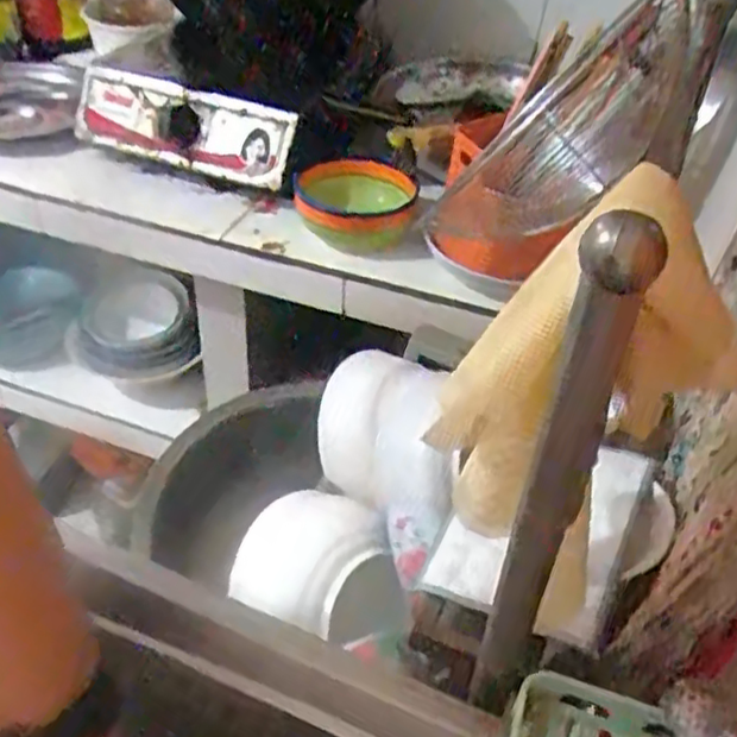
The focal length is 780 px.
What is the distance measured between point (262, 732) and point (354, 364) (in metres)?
0.371

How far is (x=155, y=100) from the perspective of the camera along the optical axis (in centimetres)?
89.0

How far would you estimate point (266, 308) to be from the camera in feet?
2.980

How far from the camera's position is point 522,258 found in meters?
0.918

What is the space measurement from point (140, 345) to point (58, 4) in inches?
19.53

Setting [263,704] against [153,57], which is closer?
[263,704]

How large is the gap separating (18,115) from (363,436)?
0.658 metres

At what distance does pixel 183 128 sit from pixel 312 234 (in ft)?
0.680

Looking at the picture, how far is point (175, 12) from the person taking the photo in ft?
3.325

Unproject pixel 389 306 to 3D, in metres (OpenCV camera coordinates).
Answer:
(0.022, -0.066, 0.823)

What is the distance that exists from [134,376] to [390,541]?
26.63 inches

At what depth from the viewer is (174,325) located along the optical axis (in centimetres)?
111.2

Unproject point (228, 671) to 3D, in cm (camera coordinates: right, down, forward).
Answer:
(-7.0, 15.2, 39.2)

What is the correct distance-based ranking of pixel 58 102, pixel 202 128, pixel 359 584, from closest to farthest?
pixel 359 584
pixel 202 128
pixel 58 102

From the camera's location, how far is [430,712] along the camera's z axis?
373mm

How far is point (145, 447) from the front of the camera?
3.687ft

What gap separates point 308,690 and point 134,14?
38.23 inches

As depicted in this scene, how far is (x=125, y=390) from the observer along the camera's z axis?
111.0 centimetres

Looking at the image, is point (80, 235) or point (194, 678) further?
point (80, 235)

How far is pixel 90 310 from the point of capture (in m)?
1.115

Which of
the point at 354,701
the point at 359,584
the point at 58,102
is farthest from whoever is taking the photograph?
the point at 58,102

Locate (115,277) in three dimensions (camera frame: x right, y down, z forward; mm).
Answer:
(-360, -130, 1111)

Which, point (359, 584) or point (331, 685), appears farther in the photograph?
point (359, 584)
